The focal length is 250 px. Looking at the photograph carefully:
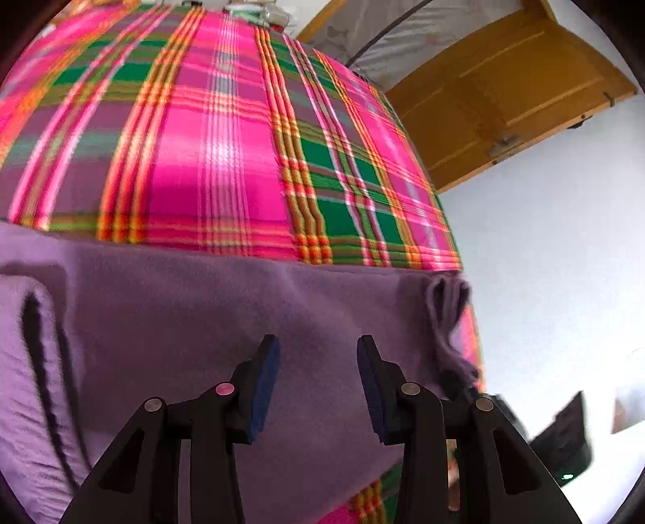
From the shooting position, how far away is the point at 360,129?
12.19 inches

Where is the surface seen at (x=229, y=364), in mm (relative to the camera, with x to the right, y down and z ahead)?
(-44, 42, 109)

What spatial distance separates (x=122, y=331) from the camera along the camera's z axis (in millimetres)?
81

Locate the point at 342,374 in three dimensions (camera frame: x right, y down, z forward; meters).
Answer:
(0.013, 0.059, 0.143)

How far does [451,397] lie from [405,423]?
0.145m

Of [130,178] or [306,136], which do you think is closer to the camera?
[130,178]

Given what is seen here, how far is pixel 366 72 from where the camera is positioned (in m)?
1.297

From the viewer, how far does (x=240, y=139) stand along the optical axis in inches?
6.68

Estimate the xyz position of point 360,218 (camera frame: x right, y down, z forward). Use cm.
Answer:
(3.7, -5.5, 22.9)

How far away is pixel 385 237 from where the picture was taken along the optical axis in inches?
9.67

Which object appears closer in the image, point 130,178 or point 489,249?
point 130,178

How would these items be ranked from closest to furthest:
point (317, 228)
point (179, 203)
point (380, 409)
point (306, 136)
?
point (380, 409) < point (179, 203) < point (317, 228) < point (306, 136)

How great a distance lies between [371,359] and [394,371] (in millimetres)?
12

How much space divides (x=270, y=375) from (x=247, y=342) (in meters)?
0.027

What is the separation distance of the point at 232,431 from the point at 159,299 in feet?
0.221

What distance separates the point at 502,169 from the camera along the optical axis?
3.103ft

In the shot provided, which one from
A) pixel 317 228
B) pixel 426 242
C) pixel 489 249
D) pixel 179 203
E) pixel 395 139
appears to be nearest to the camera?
pixel 179 203

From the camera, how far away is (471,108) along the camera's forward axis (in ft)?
2.910

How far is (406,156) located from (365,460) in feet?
1.439

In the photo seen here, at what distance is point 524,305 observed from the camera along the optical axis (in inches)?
35.38

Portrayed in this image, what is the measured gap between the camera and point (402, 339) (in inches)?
7.39

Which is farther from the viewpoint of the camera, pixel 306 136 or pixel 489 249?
pixel 489 249
